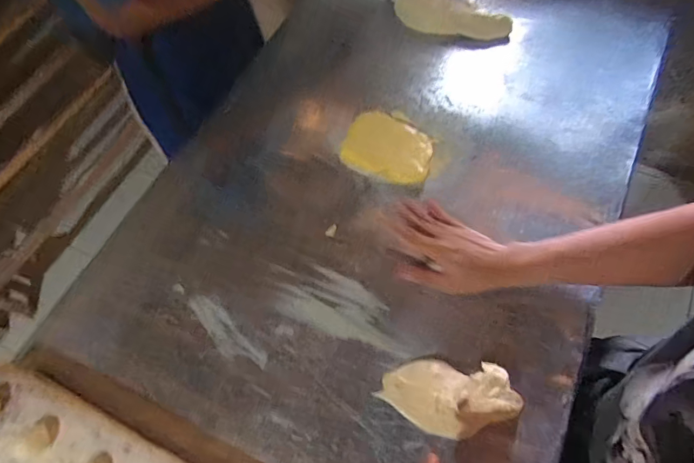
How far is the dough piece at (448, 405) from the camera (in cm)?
46.9
